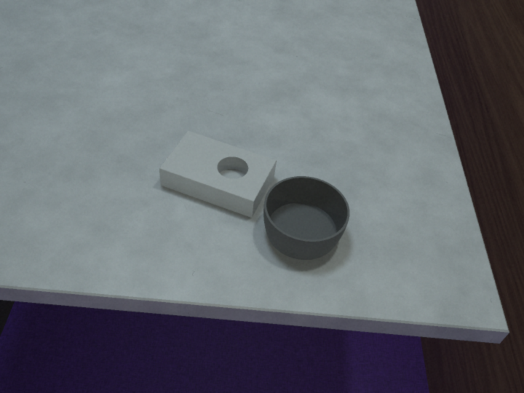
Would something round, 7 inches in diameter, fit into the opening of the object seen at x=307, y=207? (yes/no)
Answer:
No.
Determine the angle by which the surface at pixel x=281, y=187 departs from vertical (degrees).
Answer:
4
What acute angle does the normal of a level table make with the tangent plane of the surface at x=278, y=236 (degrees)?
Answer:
4
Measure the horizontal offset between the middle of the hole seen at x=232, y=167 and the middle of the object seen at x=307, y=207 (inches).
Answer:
4
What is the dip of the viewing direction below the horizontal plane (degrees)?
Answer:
48
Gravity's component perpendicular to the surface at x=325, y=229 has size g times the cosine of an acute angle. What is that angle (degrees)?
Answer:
0
